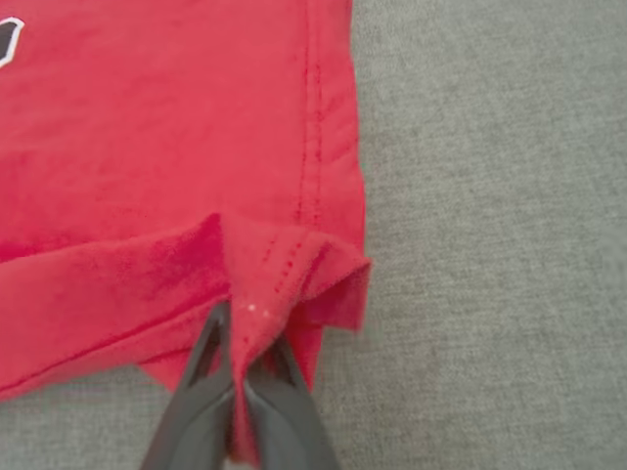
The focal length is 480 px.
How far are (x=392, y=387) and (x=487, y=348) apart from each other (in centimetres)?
2.7

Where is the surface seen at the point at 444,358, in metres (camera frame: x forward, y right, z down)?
(0.130, 0.035, 0.033)

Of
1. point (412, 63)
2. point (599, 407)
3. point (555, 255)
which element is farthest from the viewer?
point (412, 63)

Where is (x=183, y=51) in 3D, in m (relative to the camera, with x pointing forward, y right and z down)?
(0.201, -0.053, -0.075)

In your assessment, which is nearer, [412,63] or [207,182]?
[207,182]

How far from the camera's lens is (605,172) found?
6.09 inches

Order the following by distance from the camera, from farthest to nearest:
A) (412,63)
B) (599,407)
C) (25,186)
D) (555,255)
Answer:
(412,63) > (25,186) > (555,255) > (599,407)

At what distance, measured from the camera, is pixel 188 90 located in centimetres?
19.0

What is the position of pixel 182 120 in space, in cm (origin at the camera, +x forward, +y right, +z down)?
(18.1, -4.9, -4.3)

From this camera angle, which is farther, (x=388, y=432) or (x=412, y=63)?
(x=412, y=63)

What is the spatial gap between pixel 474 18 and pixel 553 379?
0.137m

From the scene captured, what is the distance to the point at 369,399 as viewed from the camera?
0.126 meters

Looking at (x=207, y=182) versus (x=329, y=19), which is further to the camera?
(x=329, y=19)

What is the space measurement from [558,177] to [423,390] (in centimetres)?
7.8

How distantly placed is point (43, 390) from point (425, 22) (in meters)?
0.188

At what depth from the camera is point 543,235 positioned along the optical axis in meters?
0.146

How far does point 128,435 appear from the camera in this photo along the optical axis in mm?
126

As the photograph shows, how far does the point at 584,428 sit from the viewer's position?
0.393 feet

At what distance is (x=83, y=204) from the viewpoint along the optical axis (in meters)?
0.161

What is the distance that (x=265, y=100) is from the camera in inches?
7.17

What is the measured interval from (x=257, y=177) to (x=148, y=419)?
8.5cm

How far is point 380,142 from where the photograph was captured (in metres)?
0.168
